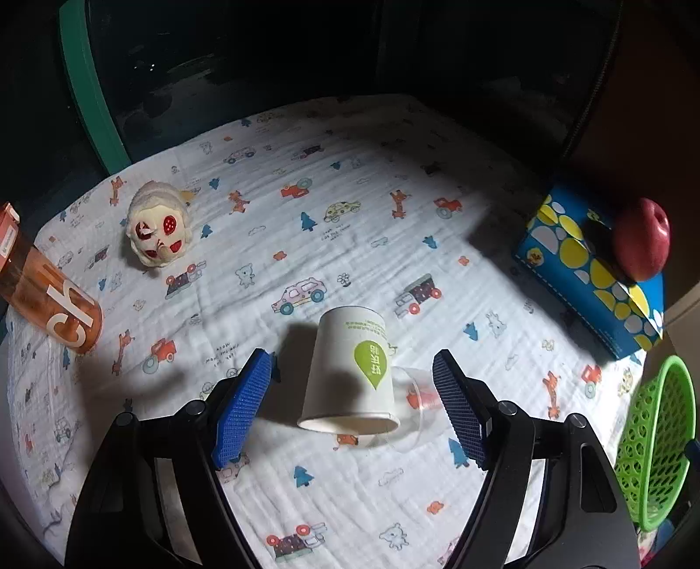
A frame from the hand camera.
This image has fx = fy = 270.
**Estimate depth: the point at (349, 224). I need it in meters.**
Looks like 0.304 meters.

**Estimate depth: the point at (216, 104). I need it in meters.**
Looks like 0.349 meters.

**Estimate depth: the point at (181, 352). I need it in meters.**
Looks like 0.215 meters.

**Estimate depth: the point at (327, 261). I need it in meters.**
Looks like 0.275 meters.

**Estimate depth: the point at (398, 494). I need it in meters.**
Looks like 0.164 meters.

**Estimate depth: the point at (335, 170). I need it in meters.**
Looks like 0.357 meters.

